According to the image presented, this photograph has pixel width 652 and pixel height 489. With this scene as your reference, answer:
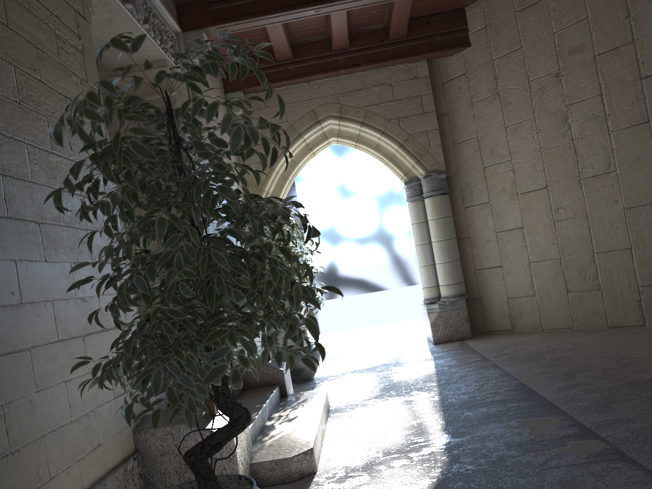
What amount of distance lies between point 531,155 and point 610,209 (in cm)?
90

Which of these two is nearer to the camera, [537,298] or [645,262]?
[645,262]

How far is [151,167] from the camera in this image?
1545 mm

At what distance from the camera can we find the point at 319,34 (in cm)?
575

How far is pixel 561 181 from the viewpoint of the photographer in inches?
205

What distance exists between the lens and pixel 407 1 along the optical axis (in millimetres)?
4971

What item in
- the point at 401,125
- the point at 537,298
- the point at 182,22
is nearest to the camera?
the point at 182,22

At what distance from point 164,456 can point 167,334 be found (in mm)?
1169

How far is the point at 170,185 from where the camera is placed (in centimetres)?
170

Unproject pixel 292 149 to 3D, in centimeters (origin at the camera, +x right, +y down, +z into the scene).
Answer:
(-35, -128, 597)

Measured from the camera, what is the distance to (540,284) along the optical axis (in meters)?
5.47

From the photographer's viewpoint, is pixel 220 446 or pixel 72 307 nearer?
pixel 220 446

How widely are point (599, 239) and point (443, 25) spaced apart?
2.64 m

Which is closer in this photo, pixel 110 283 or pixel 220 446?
pixel 110 283

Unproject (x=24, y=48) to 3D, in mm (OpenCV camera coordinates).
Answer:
(-1077, -793, 2014)

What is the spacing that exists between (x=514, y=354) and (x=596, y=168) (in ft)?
6.01

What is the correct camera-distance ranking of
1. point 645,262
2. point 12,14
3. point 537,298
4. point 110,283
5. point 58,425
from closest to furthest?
1. point 110,283
2. point 58,425
3. point 12,14
4. point 645,262
5. point 537,298

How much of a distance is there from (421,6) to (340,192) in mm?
2822

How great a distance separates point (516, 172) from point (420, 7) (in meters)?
1.87

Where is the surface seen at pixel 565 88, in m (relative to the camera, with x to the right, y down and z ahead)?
(2.16, -1.64, 5.08)

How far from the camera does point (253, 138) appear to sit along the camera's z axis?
146cm

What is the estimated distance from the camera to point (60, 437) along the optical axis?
5.98 feet

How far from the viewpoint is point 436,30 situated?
573 cm
